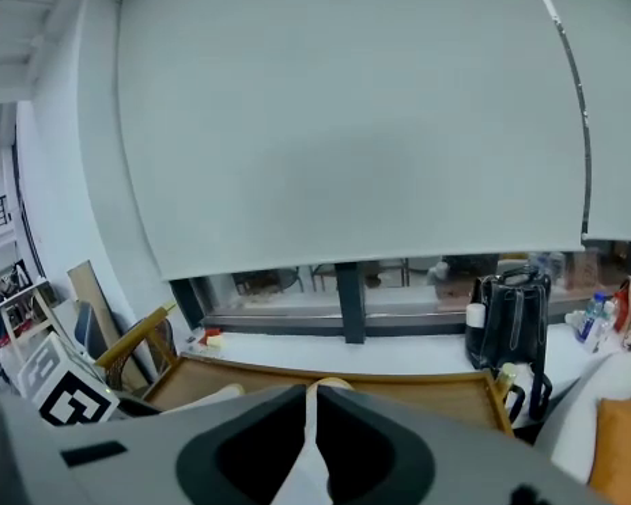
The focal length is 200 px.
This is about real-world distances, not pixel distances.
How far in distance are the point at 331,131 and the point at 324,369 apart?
2.539 ft

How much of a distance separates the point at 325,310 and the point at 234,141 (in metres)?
0.795

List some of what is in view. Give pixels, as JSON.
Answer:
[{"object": "slipper", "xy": [295, 482]}]

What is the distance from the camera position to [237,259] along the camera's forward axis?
2.411 ft

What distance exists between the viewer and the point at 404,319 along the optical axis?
0.785 m

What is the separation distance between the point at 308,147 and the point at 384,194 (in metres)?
0.248

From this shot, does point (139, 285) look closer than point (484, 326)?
No

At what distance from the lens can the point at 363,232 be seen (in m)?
0.593

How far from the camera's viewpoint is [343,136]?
1.745 ft

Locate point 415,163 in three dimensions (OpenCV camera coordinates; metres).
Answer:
(0.260, -0.240, 0.505)

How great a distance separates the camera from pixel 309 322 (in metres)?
0.897

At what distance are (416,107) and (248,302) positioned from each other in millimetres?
1227

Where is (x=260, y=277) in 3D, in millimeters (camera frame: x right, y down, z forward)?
(-366, 162, 1328)

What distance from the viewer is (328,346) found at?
783 millimetres

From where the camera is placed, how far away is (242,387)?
12.62 inches

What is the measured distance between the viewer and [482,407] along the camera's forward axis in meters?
0.190

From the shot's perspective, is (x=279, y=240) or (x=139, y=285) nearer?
(x=279, y=240)

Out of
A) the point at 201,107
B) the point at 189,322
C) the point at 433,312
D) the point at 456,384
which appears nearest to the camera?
the point at 456,384
